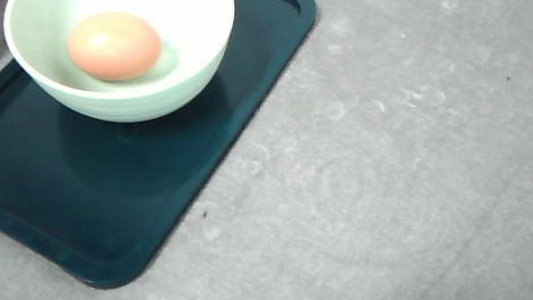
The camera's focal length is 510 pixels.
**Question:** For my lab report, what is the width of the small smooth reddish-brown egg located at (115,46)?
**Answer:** 5.8 centimeters.

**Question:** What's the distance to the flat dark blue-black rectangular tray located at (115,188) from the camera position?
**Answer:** 31.6 centimeters.

